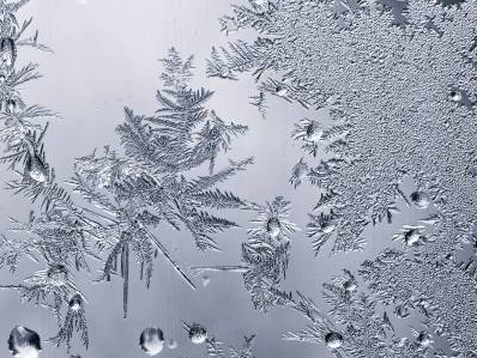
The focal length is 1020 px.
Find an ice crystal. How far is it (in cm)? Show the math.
Position in the image: (162, 179)
Edge pixels: (124, 310), (191, 56)
Apparent size = sqrt((191 - 124)^2 + (310 - 56)^2) = 263 px
Actual size: about 2.9 cm
Distance from the camera = focal length * actual size / apparent size = 1020 * 2.9 / 263 = 11.2 cm
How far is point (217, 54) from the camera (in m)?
0.113
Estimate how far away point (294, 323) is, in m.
0.113
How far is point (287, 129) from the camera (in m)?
0.114
